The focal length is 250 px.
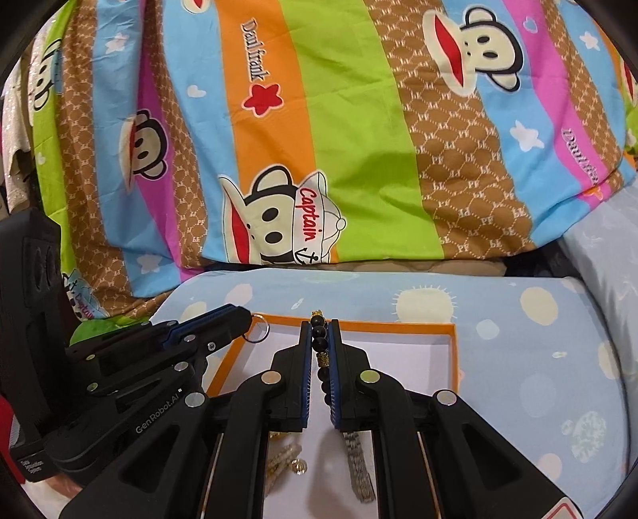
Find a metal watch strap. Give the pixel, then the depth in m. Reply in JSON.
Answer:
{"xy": [359, 467], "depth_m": 0.138}

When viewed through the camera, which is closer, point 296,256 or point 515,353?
point 515,353

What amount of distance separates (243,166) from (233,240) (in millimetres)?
131

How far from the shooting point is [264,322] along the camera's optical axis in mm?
260

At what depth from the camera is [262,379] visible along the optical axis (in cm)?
7.3

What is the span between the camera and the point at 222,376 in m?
0.211

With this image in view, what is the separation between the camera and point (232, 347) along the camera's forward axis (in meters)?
0.228

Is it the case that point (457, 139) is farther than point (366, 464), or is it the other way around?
point (457, 139)

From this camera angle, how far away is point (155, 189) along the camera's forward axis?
47.8cm

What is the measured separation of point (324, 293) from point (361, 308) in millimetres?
53

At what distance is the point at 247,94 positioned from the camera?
33.0 cm

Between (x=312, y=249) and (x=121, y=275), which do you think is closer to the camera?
(x=312, y=249)

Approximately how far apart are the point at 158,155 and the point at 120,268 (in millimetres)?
286

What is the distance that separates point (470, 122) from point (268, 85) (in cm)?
32.8

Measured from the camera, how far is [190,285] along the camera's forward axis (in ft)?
1.292

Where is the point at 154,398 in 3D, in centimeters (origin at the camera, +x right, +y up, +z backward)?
(-6.2, -4.9, -6.8)

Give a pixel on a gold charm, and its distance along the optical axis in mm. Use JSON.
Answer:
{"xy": [299, 466], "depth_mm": 149}

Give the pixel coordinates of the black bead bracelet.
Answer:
[319,333]

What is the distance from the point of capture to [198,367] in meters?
0.102

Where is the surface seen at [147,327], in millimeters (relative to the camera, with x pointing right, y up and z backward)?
(-116, -39, -132)
